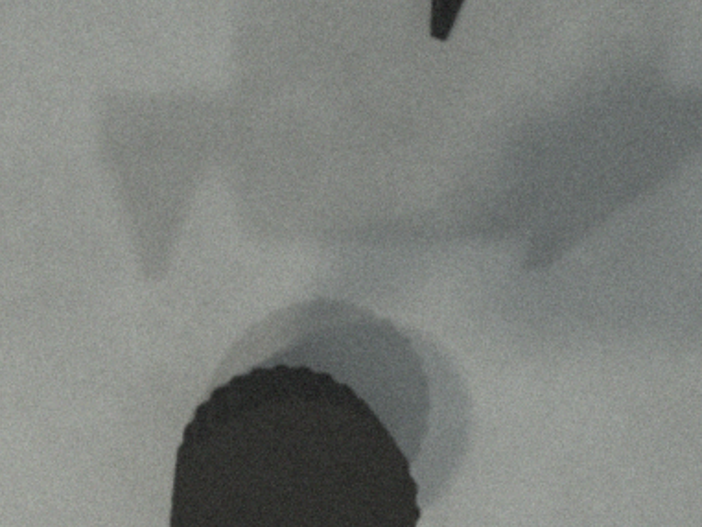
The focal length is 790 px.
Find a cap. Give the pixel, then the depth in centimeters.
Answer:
(292, 503), 16.7 centimeters

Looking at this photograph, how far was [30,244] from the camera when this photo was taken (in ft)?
0.599

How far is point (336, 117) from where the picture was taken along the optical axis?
19.3cm

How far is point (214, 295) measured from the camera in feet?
0.629

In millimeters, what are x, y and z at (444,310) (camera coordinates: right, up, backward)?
(23, -12, -203)

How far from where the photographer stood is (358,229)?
7.75 inches

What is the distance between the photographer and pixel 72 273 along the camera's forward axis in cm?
18.5

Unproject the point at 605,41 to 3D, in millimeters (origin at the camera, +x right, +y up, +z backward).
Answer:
(61, 54, -204)

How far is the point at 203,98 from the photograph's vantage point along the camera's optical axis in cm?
18.7

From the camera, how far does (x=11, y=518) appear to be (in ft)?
0.615

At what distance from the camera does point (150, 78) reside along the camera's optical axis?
184 mm
